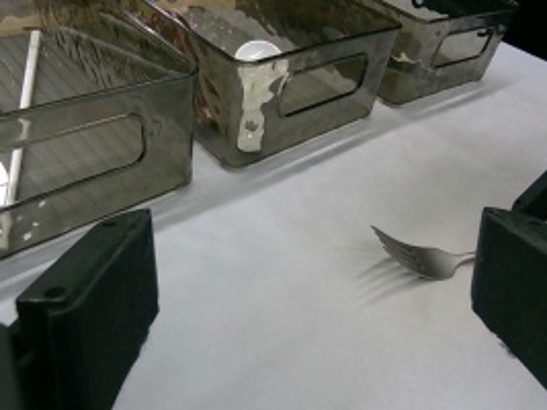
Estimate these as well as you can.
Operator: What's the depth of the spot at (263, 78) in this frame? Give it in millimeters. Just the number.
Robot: 253
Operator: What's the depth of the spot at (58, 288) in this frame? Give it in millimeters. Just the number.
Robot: 68
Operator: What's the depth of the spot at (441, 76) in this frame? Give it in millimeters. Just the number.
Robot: 406
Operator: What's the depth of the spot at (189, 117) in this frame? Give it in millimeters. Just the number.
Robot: 242
